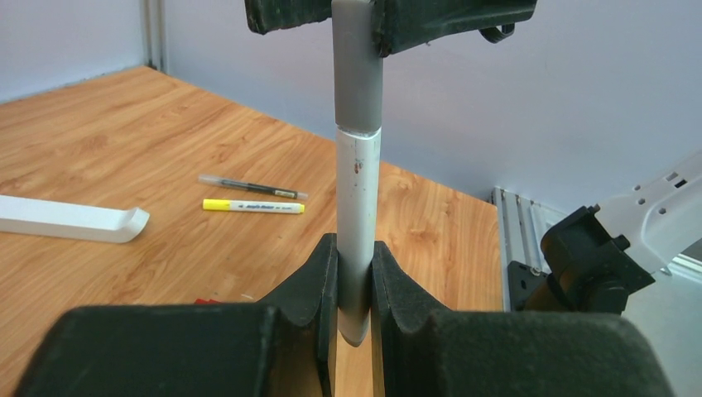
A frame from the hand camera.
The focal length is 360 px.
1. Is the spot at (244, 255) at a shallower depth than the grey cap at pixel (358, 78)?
No.
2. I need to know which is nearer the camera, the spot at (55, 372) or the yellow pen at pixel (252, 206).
The spot at (55, 372).
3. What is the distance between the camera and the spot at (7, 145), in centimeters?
41.6 centimeters.
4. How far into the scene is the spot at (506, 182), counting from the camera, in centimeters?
66.9 centimeters.
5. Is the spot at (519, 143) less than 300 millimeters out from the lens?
No.
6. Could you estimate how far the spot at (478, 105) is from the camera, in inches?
24.0 inches.
